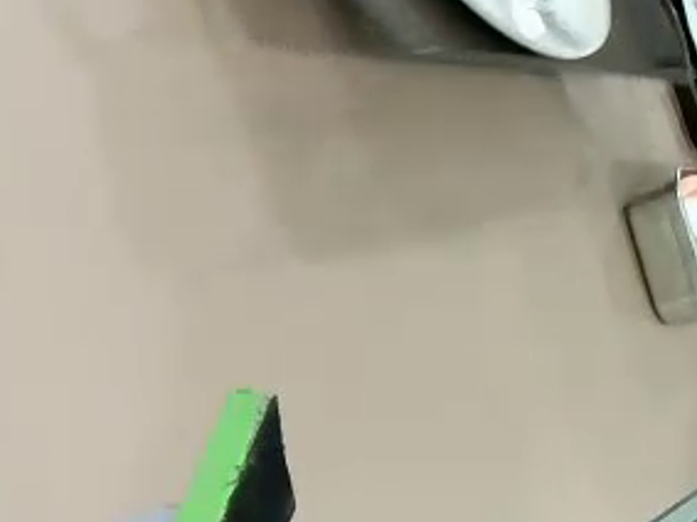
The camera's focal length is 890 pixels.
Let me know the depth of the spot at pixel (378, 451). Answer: about 44.0 centimetres
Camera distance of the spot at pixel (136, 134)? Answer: about 39.8 centimetres
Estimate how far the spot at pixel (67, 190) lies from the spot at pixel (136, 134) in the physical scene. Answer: about 4.8 centimetres
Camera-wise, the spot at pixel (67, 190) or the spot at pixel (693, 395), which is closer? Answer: the spot at pixel (67, 190)
